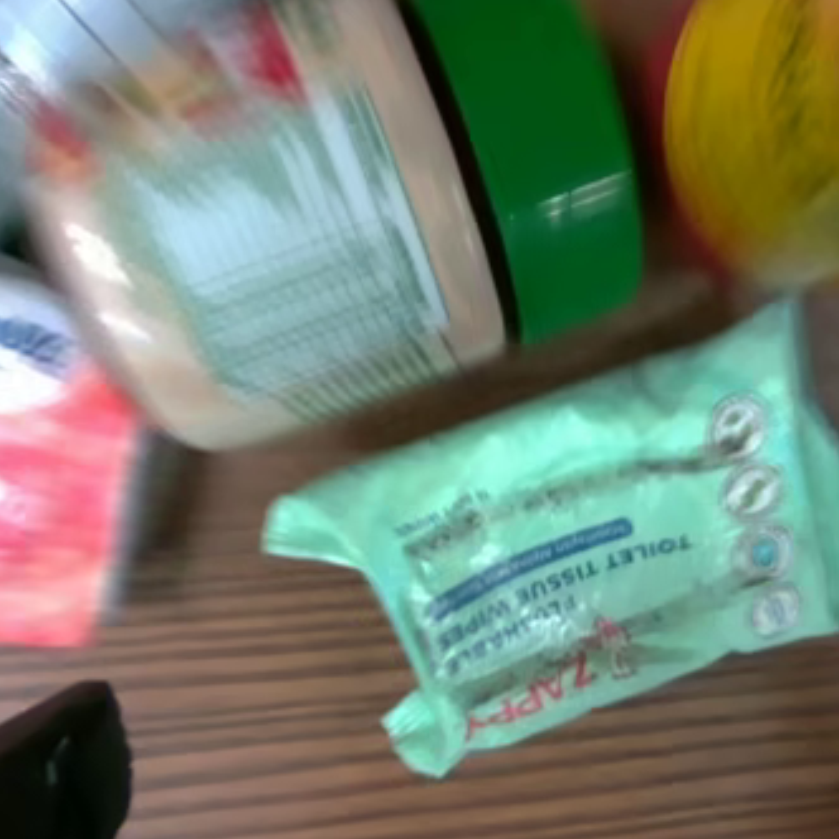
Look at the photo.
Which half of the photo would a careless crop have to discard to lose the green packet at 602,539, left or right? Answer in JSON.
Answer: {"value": "right"}
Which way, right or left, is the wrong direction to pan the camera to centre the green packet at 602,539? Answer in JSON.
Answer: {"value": "left"}
